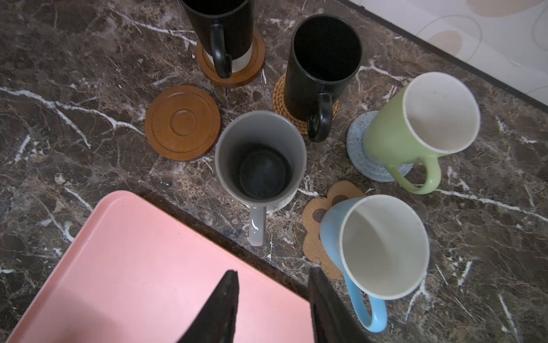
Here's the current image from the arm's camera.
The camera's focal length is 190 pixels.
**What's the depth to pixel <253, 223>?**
Around 0.173m

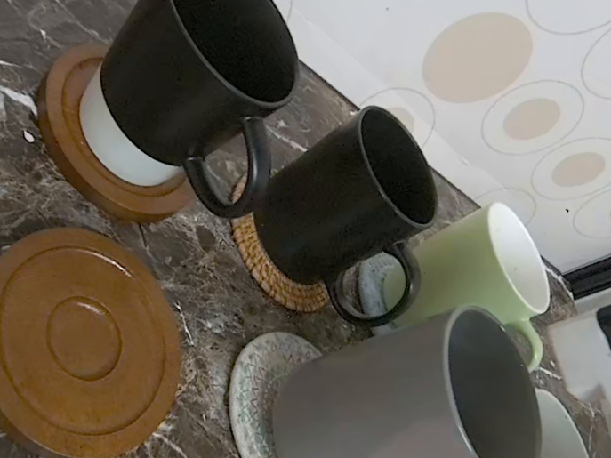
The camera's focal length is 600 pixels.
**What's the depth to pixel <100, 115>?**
Around 0.316m

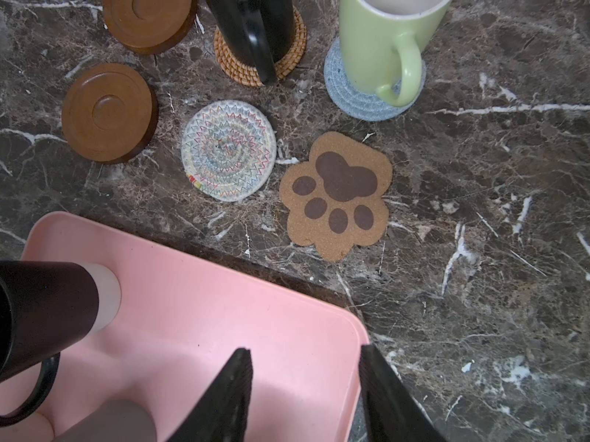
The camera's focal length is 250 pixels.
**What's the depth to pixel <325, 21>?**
Around 0.282m

